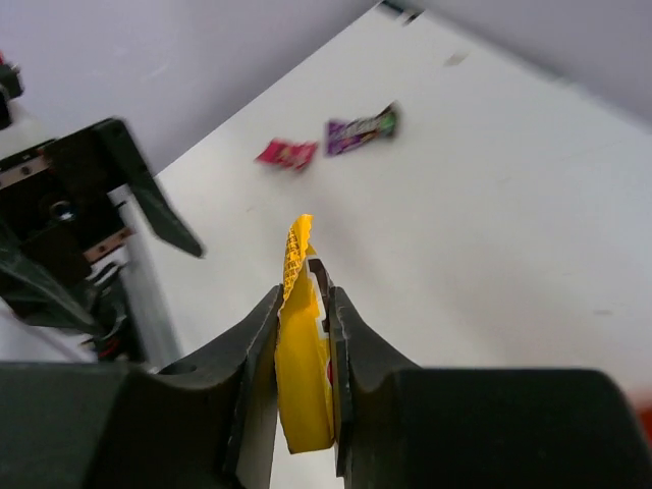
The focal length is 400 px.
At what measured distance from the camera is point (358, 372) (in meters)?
0.07

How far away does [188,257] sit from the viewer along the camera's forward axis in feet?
2.31

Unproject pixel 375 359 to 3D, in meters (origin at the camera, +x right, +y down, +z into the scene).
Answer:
(0.010, 0.022, 0.081)

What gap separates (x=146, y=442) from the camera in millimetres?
37

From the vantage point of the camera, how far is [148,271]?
0.73 metres

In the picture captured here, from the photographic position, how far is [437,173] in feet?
1.94

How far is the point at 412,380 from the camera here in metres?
0.03

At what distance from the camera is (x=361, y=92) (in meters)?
0.73

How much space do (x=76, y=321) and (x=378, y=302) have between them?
36.5 centimetres

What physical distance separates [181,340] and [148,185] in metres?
0.39

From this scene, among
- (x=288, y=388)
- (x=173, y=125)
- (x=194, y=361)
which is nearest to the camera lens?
(x=194, y=361)

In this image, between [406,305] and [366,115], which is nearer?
[406,305]

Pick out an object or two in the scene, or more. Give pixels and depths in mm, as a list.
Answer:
- purple candy bar (359, 128): 650 mm
- magenta packet (287, 153): 710 mm

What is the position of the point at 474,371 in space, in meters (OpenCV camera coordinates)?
(0.013, 0.010, 0.034)

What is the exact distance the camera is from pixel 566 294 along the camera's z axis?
1.492 ft

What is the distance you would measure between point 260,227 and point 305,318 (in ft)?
1.87

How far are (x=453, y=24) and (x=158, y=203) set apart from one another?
665 millimetres

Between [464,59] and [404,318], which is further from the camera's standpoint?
[464,59]
